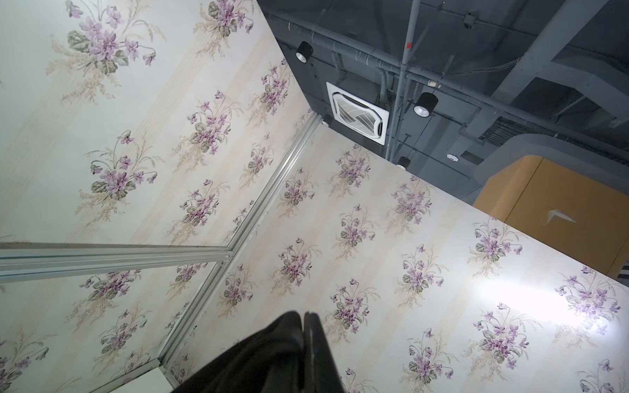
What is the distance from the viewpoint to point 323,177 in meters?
0.819

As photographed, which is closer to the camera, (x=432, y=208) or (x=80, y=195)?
(x=80, y=195)

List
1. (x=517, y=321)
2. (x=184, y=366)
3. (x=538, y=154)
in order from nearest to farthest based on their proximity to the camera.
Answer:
(x=517, y=321) < (x=184, y=366) < (x=538, y=154)

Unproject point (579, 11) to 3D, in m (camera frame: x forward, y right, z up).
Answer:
(1.341, 1.445, 0.949)

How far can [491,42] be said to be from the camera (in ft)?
7.495

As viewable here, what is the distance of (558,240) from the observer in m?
1.775

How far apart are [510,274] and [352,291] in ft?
1.390

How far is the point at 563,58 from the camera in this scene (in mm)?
1606

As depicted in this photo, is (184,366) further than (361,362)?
Yes

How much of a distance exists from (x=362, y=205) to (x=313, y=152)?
24.5 centimetres

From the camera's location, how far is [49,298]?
1.358 feet

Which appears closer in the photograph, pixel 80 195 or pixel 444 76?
pixel 80 195

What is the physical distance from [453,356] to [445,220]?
13.40 inches

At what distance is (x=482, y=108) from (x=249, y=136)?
7.742 ft

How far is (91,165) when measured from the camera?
0.371 m

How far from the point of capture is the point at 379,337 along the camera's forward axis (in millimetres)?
701

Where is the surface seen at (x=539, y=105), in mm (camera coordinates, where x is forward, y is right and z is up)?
(2076, 1903, 725)

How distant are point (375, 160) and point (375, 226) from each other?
205 millimetres

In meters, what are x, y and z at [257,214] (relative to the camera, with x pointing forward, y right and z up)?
(0.817, -0.202, -0.060)

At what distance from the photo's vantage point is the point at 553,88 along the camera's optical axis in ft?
6.704

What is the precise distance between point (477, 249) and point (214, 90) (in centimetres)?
78.8

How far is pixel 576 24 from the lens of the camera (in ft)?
4.558

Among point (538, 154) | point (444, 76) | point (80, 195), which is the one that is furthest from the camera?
point (444, 76)
